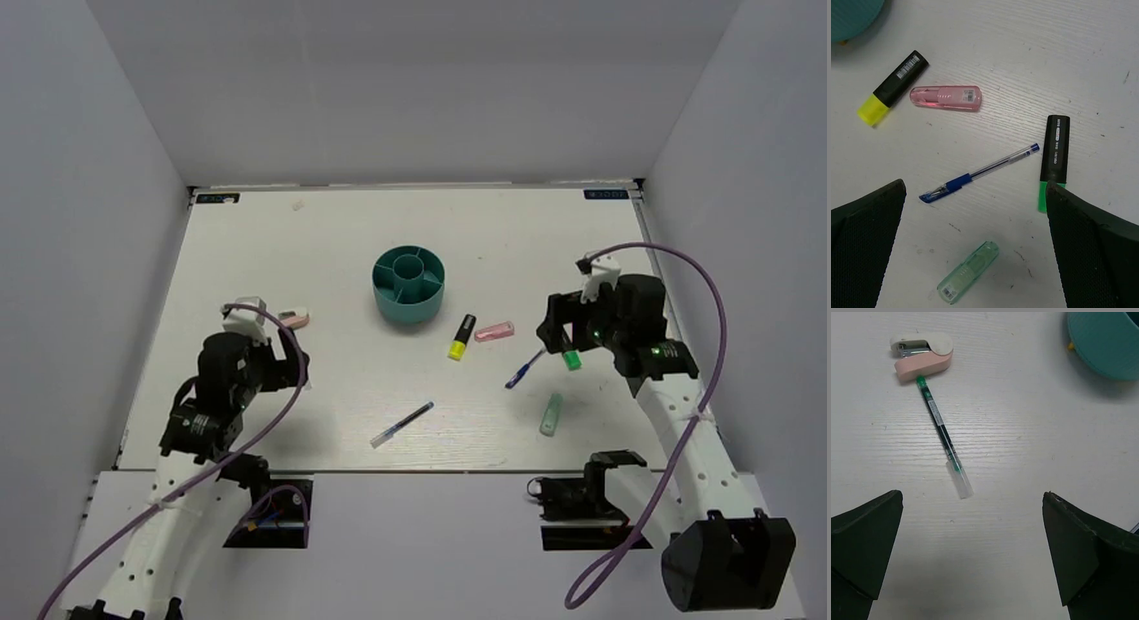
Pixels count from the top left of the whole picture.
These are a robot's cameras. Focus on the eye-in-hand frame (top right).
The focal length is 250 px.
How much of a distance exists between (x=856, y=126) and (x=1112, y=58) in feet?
1.025

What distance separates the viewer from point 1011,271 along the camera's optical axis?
0.918ft

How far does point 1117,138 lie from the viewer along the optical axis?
270mm

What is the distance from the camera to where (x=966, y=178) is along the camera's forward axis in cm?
28.6

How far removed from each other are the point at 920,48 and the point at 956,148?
133 millimetres

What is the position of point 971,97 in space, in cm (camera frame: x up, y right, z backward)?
(6.3, -1.5, -28.3)

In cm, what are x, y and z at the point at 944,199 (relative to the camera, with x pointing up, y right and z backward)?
(-5.3, -4.7, -29.5)

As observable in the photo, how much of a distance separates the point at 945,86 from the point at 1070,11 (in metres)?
0.165

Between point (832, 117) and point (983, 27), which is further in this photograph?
point (832, 117)

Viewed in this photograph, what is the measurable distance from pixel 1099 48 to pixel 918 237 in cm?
30.0

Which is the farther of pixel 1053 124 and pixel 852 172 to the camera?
pixel 852 172

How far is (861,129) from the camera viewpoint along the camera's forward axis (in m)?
0.315

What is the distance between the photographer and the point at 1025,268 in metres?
0.278

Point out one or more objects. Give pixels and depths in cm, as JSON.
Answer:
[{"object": "blue pen", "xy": [978, 173], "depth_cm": 28.9}, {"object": "marker", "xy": [1054, 160], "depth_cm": 26.5}]

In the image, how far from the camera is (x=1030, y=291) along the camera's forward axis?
276mm

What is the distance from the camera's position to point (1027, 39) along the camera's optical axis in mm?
290

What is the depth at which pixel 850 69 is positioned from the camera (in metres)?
0.322

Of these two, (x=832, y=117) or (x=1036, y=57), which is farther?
(x=832, y=117)
